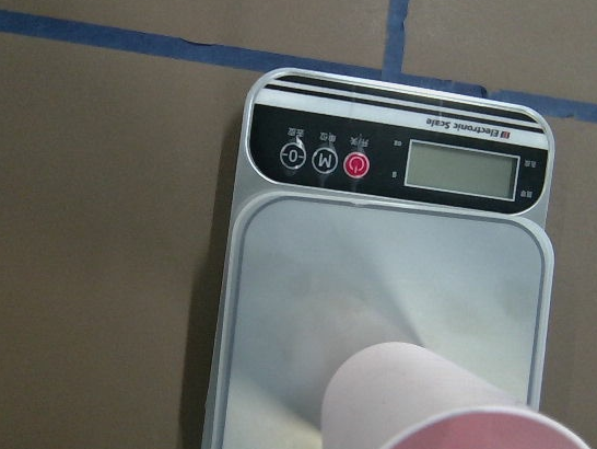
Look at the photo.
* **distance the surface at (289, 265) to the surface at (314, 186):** 0.039 m
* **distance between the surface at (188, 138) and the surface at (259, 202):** 0.056 m
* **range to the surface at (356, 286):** 0.218 m
